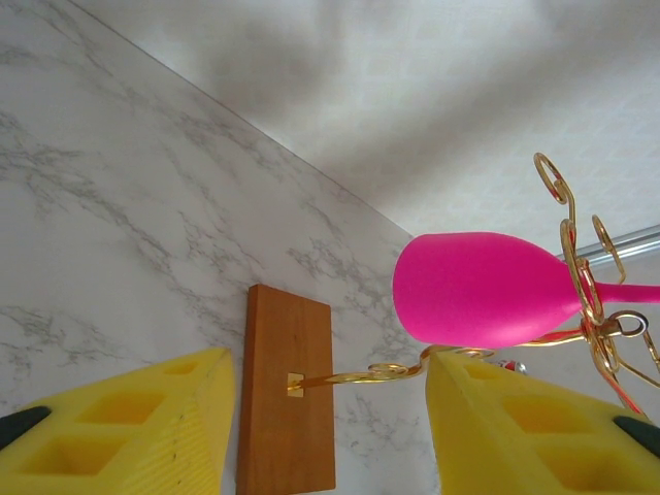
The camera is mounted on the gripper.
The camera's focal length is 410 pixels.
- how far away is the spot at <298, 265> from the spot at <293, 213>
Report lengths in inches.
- 3.1 in
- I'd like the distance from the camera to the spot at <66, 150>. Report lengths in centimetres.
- 37.4 cm
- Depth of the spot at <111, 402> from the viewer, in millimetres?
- 70 mm
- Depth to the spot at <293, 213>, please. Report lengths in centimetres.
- 57.5 cm
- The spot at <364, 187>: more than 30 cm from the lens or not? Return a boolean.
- true
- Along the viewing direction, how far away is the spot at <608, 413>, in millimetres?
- 64 mm
